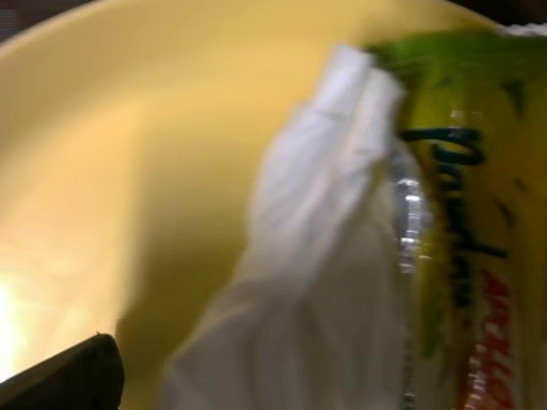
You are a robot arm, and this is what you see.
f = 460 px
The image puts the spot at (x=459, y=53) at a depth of 0.084 meters.
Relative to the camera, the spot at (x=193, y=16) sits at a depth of 0.089 meters.
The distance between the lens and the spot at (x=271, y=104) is 0.099 meters.
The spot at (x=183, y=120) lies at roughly 0.097 meters from the camera.
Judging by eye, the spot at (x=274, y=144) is 0.098 meters from the camera.
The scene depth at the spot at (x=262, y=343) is 0.093 meters.
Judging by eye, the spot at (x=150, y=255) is 0.102 meters from the camera.
